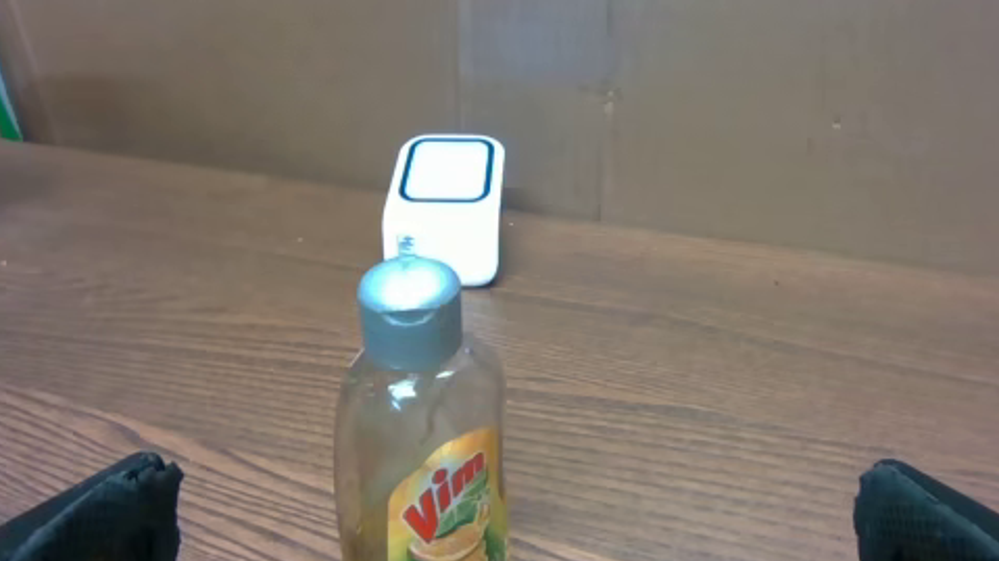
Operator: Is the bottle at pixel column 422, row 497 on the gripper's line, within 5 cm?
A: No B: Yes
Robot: A
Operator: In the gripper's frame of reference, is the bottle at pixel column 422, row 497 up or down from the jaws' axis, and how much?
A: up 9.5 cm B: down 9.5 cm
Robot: B
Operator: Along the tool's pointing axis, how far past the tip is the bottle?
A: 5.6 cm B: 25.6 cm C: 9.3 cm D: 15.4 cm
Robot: C
